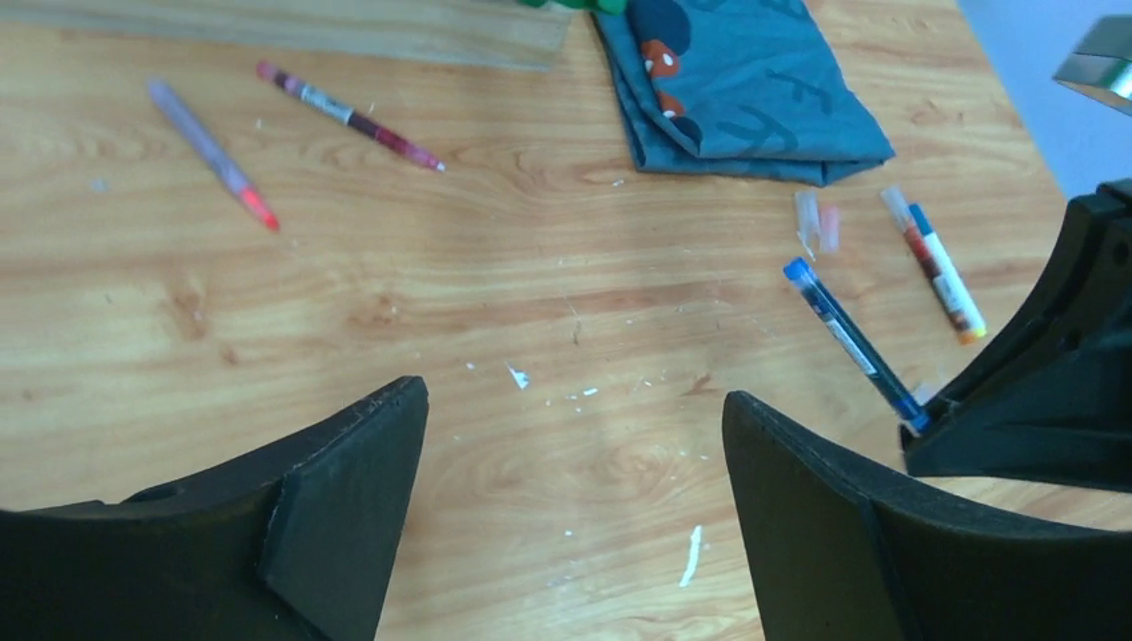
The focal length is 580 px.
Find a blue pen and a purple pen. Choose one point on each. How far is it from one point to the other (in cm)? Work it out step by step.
Blue pen: pixel (885, 374), depth ≈ 23.8 cm
Purple pen: pixel (167, 100), depth ≈ 30.4 cm
Difference across the image ≈ 37.4 cm
Depth difference = 30.4 - 23.8 = 6.6 cm
Distance = √(difference across the image² + depth difference²) = √(37.4² + 6.6²) = 38.0 cm
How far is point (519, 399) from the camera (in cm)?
31.7
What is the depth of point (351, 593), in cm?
10.3
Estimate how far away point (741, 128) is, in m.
0.384
